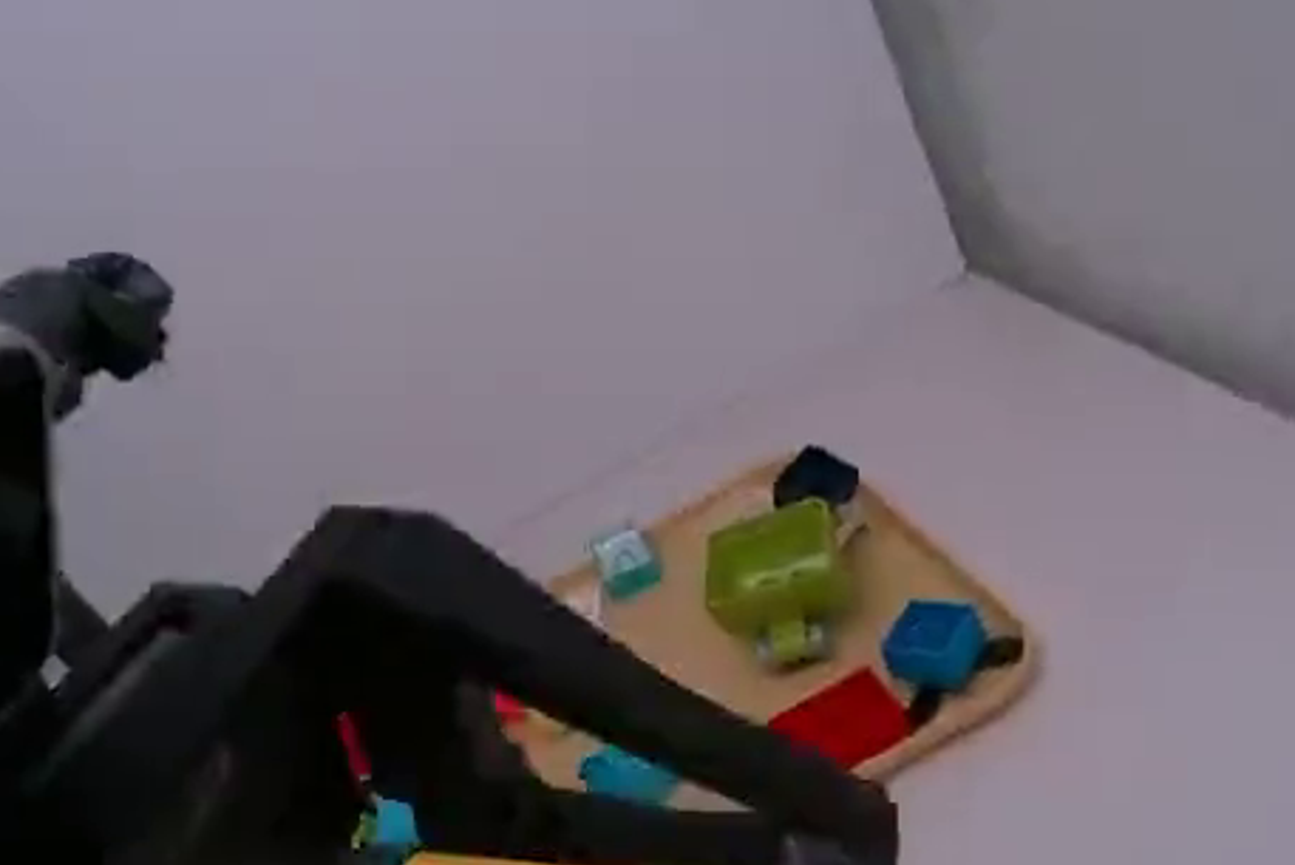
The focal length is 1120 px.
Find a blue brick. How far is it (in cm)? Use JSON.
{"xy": [936, 639], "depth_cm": 46.5}
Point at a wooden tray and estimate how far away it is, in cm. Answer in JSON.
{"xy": [899, 562], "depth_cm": 55.8}
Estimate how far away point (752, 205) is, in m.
0.756
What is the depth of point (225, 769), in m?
0.131
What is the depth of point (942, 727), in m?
0.449
